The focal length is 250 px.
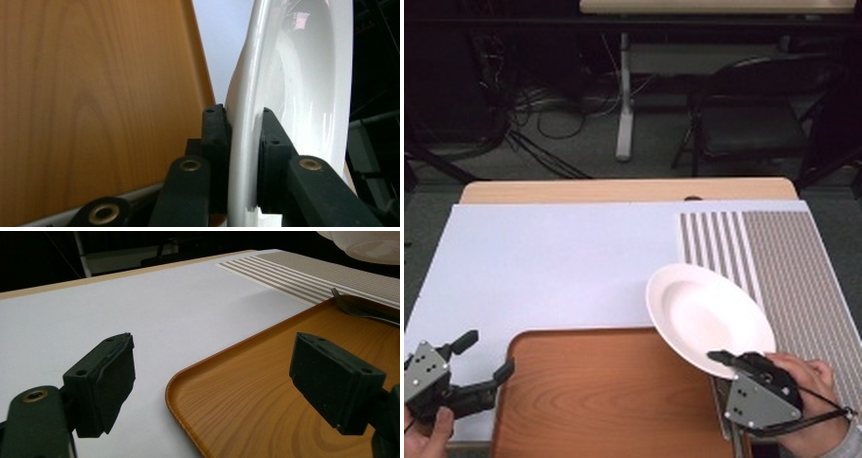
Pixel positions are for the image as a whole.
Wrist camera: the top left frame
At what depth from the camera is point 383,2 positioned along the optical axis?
1.600 meters

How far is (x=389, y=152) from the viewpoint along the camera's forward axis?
5.252ft

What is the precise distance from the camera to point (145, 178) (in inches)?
7.70

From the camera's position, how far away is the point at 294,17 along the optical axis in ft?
0.533

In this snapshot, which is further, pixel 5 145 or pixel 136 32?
pixel 136 32

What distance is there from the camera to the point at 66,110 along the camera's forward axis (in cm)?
17.6

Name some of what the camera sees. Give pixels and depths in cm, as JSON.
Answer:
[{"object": "tray", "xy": [77, 93], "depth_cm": 18.4}, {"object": "plate", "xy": [293, 76], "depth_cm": 17.7}]

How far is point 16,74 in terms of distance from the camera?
16.4 cm

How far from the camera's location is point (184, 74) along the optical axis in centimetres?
26.1

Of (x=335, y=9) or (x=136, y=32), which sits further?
(x=136, y=32)

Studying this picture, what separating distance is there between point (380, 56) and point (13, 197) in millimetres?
1990

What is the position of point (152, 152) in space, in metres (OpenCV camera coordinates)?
(-0.038, 0.031, 0.207)

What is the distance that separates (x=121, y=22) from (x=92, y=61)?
53mm

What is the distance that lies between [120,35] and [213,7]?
17.2 centimetres

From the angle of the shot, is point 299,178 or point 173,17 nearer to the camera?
point 299,178

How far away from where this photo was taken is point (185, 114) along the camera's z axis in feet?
0.800

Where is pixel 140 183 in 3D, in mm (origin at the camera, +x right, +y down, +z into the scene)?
(-44, 52, 191)

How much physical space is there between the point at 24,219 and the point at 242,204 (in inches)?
5.38
